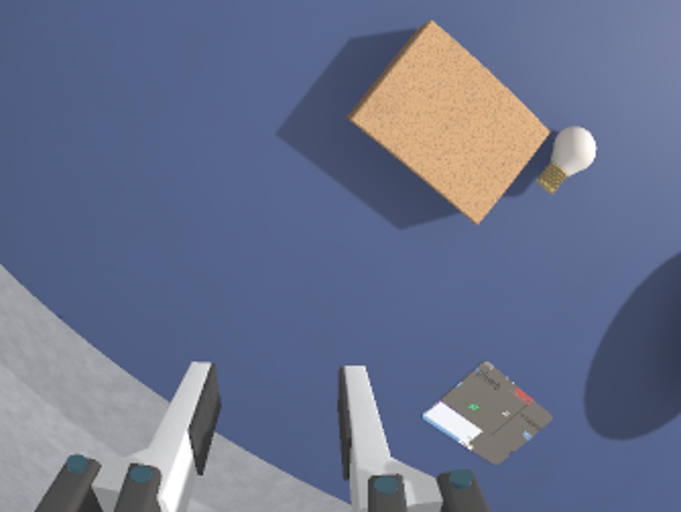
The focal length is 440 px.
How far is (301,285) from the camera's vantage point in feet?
0.750

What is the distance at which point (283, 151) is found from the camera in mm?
205

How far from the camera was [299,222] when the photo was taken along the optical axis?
21.7cm

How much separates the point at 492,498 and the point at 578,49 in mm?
318

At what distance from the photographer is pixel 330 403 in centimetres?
25.6

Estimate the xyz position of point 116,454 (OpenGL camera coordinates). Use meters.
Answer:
(-0.798, -0.745, -1.370)

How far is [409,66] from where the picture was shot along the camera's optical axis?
17.1 centimetres

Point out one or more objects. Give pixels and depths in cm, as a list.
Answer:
- card (488, 413): 26.7 cm
- box (450, 120): 18.0 cm
- bulb (568, 157): 19.4 cm

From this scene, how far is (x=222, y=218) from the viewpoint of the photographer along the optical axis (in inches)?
8.44

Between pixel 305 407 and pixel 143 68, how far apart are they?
20.9cm

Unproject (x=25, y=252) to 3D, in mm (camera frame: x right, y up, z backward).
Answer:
(-184, -3, -215)

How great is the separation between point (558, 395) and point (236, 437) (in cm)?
21.3

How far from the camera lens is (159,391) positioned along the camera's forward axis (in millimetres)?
249

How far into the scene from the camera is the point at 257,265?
0.224 meters
